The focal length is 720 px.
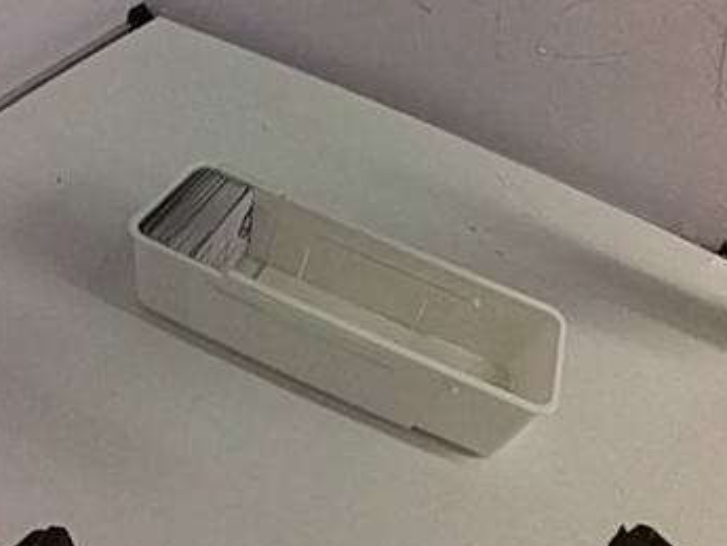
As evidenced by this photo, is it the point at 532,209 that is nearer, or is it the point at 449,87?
the point at 532,209

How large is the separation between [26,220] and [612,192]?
61.0 centimetres

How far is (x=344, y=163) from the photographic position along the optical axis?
0.644m

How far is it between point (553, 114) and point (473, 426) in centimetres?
44.0

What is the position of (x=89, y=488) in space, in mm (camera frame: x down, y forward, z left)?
(113, 342, 139)

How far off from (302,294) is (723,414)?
1.170 feet

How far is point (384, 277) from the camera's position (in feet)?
1.568

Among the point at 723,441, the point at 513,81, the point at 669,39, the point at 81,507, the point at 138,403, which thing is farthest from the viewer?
the point at 513,81

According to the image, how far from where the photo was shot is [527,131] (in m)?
0.763

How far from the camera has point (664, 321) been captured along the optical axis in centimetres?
61.1

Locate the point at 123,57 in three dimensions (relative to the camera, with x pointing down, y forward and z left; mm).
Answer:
(-211, 665, 239)

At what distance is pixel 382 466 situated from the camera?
1.357 ft

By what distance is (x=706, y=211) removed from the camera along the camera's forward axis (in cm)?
76.1

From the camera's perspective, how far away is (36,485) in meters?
0.332

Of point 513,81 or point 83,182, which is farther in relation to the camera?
point 513,81

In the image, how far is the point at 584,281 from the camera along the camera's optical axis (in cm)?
61.8

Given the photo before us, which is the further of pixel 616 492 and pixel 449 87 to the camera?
pixel 449 87

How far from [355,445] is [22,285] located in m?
0.230

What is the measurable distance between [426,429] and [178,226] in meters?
0.195

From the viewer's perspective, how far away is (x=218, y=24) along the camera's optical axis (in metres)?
0.780

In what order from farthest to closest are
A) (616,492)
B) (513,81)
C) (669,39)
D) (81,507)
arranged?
(513,81), (669,39), (616,492), (81,507)

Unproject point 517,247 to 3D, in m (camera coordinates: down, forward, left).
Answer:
(-0.021, 0.626, -0.136)

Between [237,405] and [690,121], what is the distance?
568mm
